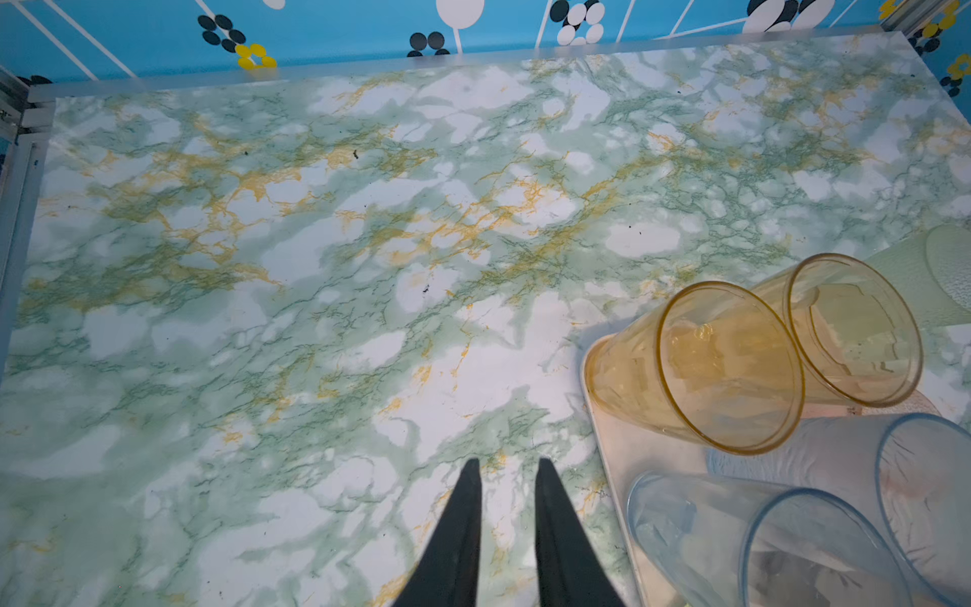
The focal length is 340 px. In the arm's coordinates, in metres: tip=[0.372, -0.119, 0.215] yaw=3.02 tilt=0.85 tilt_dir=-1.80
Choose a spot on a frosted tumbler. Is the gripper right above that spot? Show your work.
Frosted tumbler: at (743, 542)
Going straight down, the gripper lands at: (474, 442)
Error right in the image ≈ 0.115 m
Error up in the image ≈ -0.034 m
Image right, in the arm's axes = (cos(yaw), sin(yaw)) = (cos(3.02), sin(3.02)) = (-0.993, 0.121)
Image up, in the arm's axes = (-sin(yaw), cos(yaw)) = (-0.121, -0.993)
Move = error right × image right + error up × image up = 0.115 × (-0.993, 0.121) + (-0.034) × (-0.121, -0.993) = (-0.110, 0.048) m
Target = tip + move = (0.372, -0.119) + (-0.110, 0.048) = (0.262, -0.071) m
Distance to move = √((-0.110)² + 0.048²) = 0.120 m
Lined up (within 0.02 m)? 0.120 ≥ 0.02, so no
